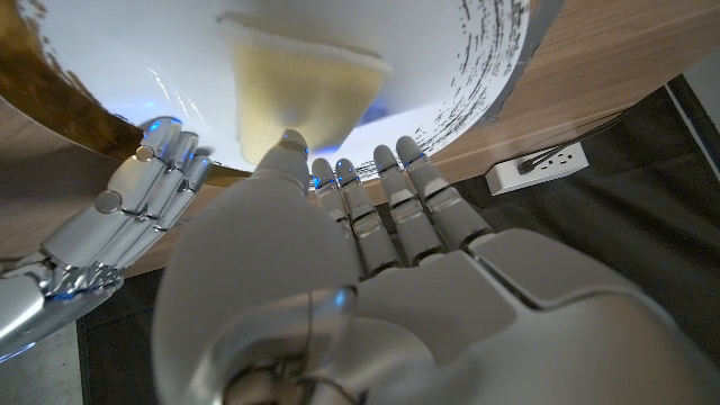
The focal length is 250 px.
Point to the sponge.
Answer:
(299, 96)

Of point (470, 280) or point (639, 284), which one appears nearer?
point (470, 280)

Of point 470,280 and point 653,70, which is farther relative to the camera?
point 653,70

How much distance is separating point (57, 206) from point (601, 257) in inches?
30.36

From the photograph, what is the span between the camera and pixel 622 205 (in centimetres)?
46.2

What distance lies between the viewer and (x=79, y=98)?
0.436 feet

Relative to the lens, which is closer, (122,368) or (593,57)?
(593,57)

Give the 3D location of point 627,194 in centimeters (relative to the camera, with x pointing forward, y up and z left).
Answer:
(46.1, 2.5, -50.2)

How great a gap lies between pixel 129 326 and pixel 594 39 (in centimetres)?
114.0

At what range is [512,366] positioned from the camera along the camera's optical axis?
0.050 metres

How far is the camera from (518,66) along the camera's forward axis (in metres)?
0.203

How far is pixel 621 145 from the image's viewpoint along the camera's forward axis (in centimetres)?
46.8

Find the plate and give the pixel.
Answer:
[461, 69]

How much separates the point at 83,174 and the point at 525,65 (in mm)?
362

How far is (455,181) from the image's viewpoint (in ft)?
1.731

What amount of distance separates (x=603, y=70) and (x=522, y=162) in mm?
226

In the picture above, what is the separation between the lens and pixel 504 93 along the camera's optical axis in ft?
0.781

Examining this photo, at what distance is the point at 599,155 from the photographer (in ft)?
1.573

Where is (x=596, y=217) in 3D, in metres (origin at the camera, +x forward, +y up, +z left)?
(0.473, -0.015, -0.458)
